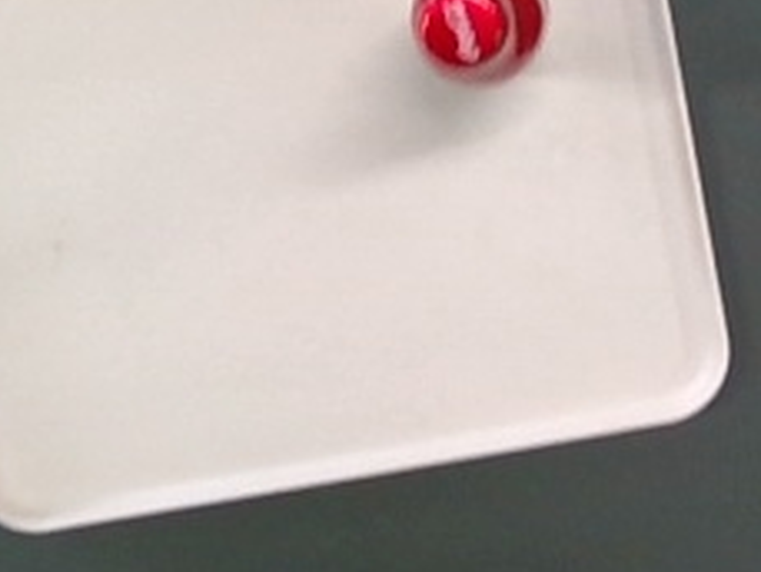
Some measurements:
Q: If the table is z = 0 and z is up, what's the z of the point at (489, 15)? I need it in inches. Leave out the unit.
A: 3.8
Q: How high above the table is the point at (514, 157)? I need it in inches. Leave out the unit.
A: 0.0
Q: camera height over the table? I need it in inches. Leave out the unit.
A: 23.9
